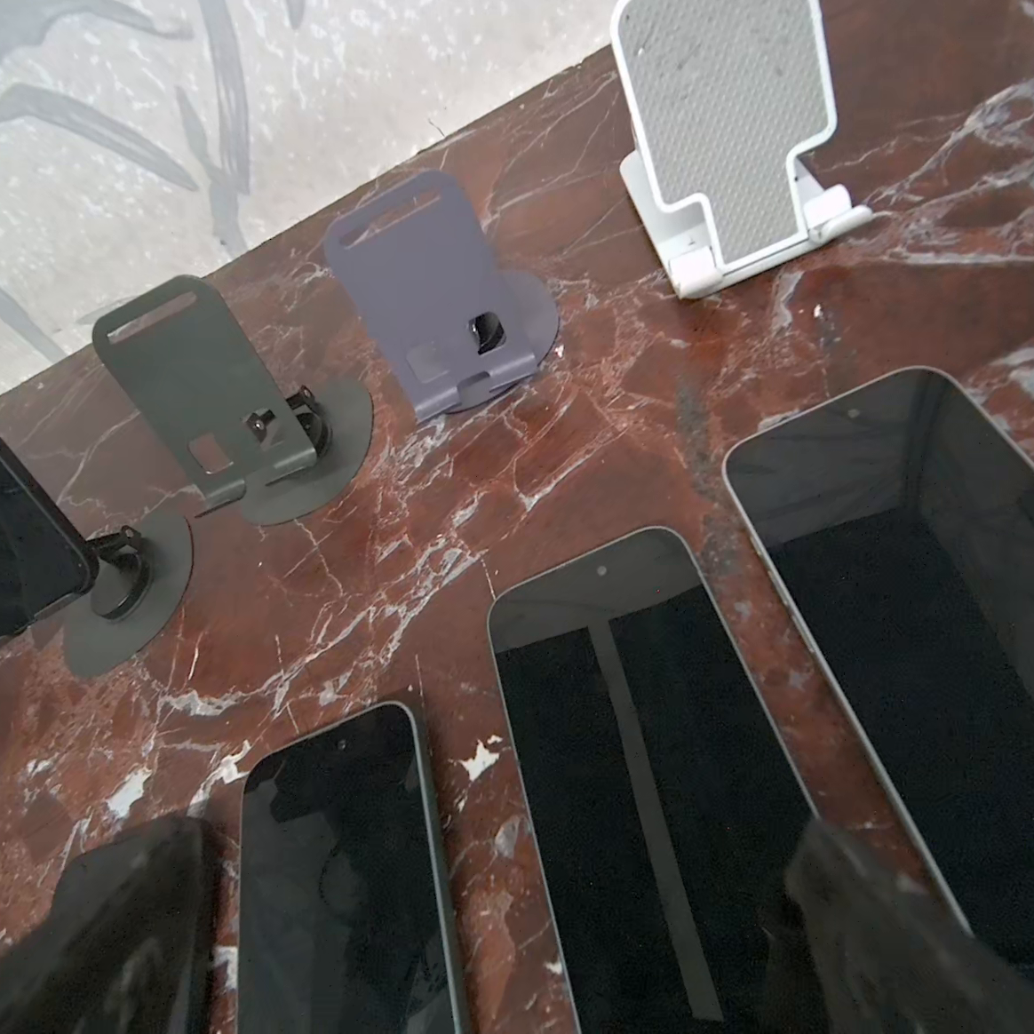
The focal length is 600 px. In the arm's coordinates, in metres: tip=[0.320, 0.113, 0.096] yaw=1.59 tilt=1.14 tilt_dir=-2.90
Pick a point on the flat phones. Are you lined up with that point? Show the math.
Flat phones: pixel (636, 779)
Going straight down, the gripper lands at: (620, 894)
Gap right in the picture ≈ 0.007 m
Gap up in the picture ≈ 0.025 m
Picture right, in the arm's axes = (cos(yaw), sin(yaw)) = (cos(1.59), sin(1.59)) = (-0.019, 1.000)
Picture up, in the arm's axes = (-sin(yaw), cos(yaw)) = (-1.000, -0.019)
Move = gap right × picture right + gap up × picture up = 0.007 × (-0.019, 1.000) + 0.025 × (-1.000, -0.019) = (-0.025, 0.007) m
New position = tip + move = (0.320, 0.113) + (-0.025, 0.007) = (0.295, 0.120) m
Distance to move = √((-0.025)² + 0.007²) = 0.026 m
Lined up (within 0.02 m)? 0.026 ≥ 0.02, so no
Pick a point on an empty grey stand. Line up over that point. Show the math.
Empty grey stand: pixel (202, 375)
Going straight down, the gripper lands at: (620, 894)
Gap right in the picture ≈ -0.128 m
Gap up in the picture ≈ 0.167 m
Picture right, in the arm's axes = (cos(yaw), sin(yaw)) = (cos(1.59), sin(1.59)) = (-0.019, 1.000)
Picture up, in the arm's axes = (-sin(yaw), cos(yaw)) = (-1.000, -0.019)
Move = gap right × picture right + gap up × picture up = -0.128 × (-0.019, 1.000) + 0.167 × (-1.000, -0.019) = (-0.165, -0.131) m
New position = tip + move = (0.320, 0.113) + (-0.165, -0.131) = (0.155, -0.018) m
Distance to move = √((-0.165)² + (-0.131)²) = 0.211 m
Lined up before the move (within 0.02 m)? 0.211 ≥ 0.02, so no
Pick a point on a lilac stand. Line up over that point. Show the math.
Lilac stand: pixel (425, 282)
Going straight down, the gripper lands at: (620, 894)
Gap right in the picture ≈ -0.036 m
Gap up in the picture ≈ 0.190 m
Picture right, in the arm's axes = (cos(yaw), sin(yaw)) = (cos(1.59), sin(1.59)) = (-0.019, 1.000)
Picture up, in the arm's axes = (-sin(yaw), cos(yaw)) = (-1.000, -0.019)
Move = gap right × picture right + gap up × picture up = -0.036 × (-0.019, 1.000) + 0.190 × (-1.000, -0.019) = (-0.189, -0.040) m
New position = tip + move = (0.320, 0.113) + (-0.189, -0.040) = (0.131, 0.073) m
Distance to move = √((-0.189)² + (-0.040)²) = 0.193 m
Lined up before the move (within 0.02 m)? 0.193 ≥ 0.02, so no
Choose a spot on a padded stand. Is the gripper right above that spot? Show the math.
Padded stand: pixel (729, 107)
Going straight down, the gripper lands at: (620, 894)
Gap right in the picture ≈ 0.085 m
Gap up in the picture ≈ 0.218 m
Picture right, in the arm's axes = (cos(yaw), sin(yaw)) = (cos(1.59), sin(1.59)) = (-0.019, 1.000)
Picture up, in the arm's axes = (-sin(yaw), cos(yaw)) = (-1.000, -0.019)
Move = gap right × picture right + gap up × picture up = 0.085 × (-0.019, 1.000) + 0.218 × (-1.000, -0.019) = (-0.220, 0.081) m
New position = tip + move = (0.320, 0.113) + (-0.220, 0.081) = (0.100, 0.194) m
Distance to move = √((-0.220)² + 0.081²) = 0.234 m
Lined up (within 0.02 m)? 0.234 ≥ 0.02, so no
